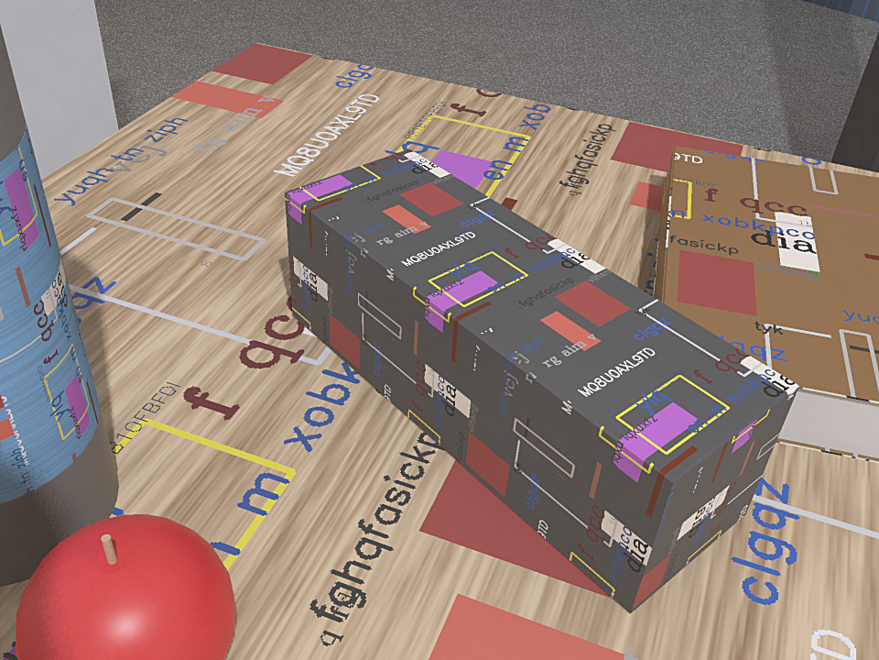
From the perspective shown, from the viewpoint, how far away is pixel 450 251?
0.355m

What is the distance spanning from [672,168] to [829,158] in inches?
88.58

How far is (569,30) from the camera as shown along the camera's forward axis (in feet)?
10.425

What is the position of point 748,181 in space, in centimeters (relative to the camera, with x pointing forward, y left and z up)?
(49.4, -17.3, 8.4)

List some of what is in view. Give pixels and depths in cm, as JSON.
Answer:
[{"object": "box", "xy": [536, 368], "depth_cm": 30.2}]

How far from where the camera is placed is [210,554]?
26.6 centimetres

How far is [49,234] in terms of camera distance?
26.6 cm

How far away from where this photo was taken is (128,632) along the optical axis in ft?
0.777

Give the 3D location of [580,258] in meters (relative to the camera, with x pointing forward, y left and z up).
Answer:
(0.356, -0.057, 0.029)

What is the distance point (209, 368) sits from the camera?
15.63 inches

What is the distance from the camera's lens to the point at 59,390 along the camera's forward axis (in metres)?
0.281

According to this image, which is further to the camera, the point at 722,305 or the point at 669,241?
the point at 669,241

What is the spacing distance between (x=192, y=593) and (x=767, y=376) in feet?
0.660

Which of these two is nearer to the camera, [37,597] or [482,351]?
[37,597]

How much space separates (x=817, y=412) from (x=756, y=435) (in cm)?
8.4

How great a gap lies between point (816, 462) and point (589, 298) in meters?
0.128

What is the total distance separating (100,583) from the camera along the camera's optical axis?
0.242 metres
